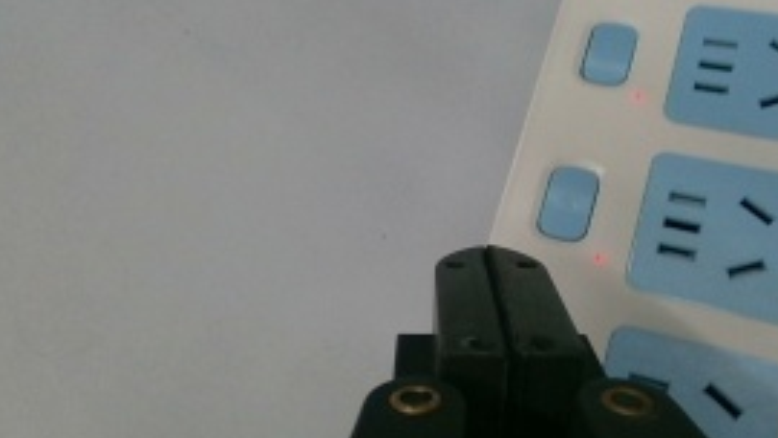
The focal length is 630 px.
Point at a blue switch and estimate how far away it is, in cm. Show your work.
Location: (612, 38)
Edge pixels: (588, 49), (633, 60)
Apparent size = sqrt((633 - 588)^2 + (60 - 49)^2) = 46 px
Real size ≈ 1.1 cm
Distance from the camera = focal length * real size / apparent size = 630 * 1.1 / 46 = 15.1 cm
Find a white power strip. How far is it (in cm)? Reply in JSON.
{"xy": [669, 200], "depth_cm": 13.8}
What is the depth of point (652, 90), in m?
0.15
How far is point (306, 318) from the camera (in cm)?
17.7
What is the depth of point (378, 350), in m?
0.17
